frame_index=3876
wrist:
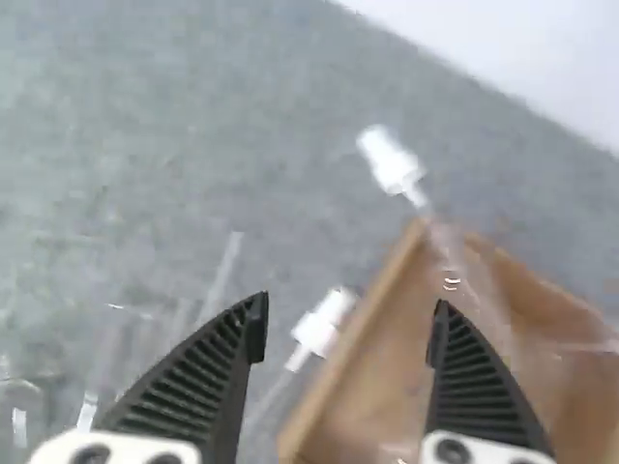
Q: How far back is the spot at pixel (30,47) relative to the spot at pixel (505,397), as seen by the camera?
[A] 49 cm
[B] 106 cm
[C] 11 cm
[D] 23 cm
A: D
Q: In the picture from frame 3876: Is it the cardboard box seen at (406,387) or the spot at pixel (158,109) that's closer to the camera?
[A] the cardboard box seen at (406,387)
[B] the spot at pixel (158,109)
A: A
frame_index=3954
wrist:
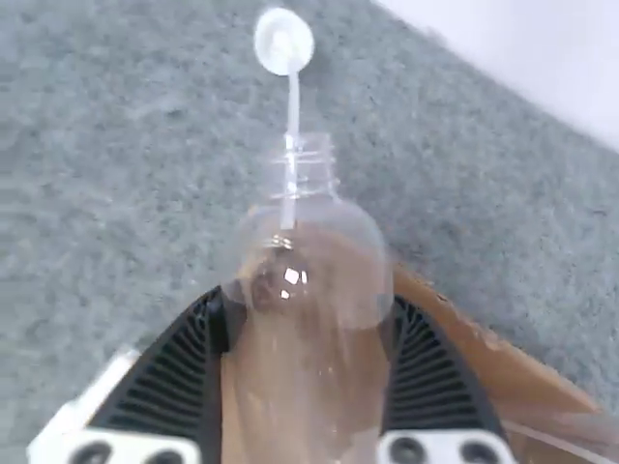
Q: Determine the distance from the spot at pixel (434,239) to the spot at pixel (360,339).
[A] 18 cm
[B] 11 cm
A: B
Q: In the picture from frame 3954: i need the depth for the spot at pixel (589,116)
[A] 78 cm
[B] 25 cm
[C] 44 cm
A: B
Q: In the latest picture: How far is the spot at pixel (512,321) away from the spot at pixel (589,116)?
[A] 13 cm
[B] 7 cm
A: A
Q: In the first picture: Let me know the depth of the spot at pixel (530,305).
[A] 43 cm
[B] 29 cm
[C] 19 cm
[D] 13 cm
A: B
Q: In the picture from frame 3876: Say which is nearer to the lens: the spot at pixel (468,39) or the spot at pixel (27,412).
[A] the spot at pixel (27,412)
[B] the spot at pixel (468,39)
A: A
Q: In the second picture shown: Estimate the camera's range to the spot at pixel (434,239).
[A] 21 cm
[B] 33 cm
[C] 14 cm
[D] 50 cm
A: A
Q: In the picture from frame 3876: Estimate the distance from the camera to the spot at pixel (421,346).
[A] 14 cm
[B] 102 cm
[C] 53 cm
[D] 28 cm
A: D
